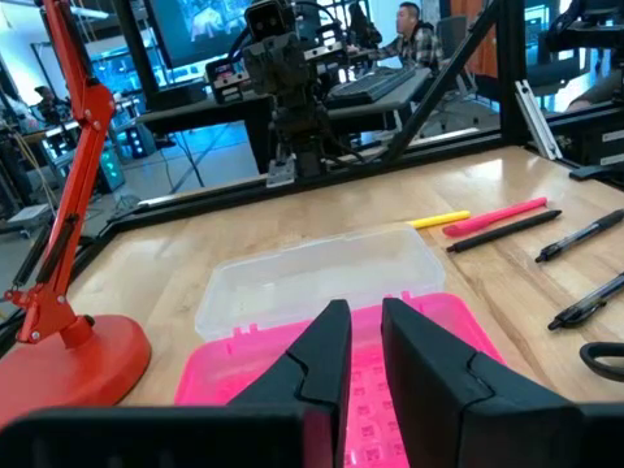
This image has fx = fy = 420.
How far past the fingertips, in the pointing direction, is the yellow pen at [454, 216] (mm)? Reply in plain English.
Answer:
About 396 millimetres.
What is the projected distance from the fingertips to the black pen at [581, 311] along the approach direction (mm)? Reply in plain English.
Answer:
About 186 millimetres.
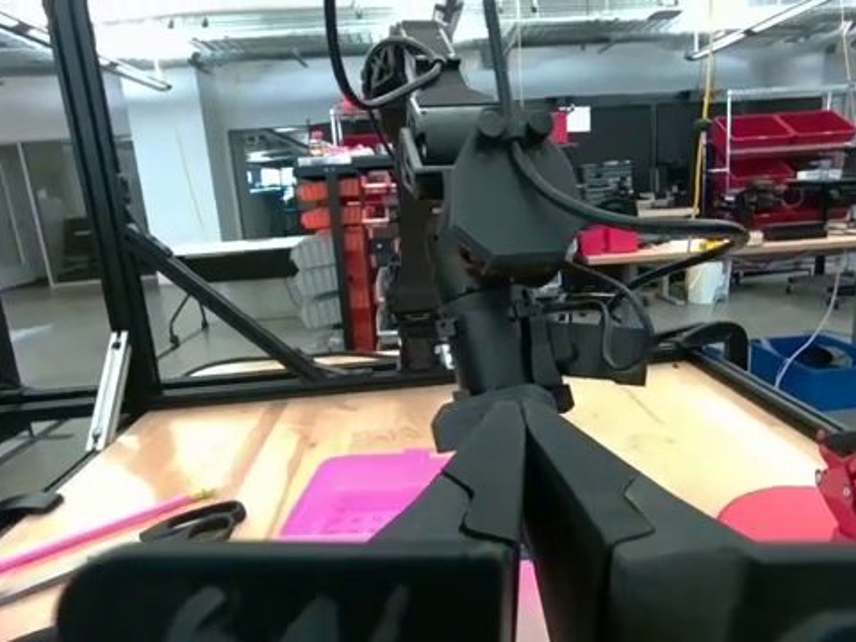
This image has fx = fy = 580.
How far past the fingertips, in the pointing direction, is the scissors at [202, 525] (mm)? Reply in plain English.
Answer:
About 283 millimetres.
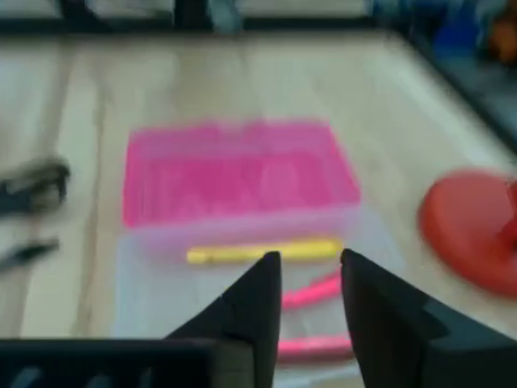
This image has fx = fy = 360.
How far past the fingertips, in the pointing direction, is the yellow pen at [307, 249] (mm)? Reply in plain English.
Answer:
About 193 millimetres.
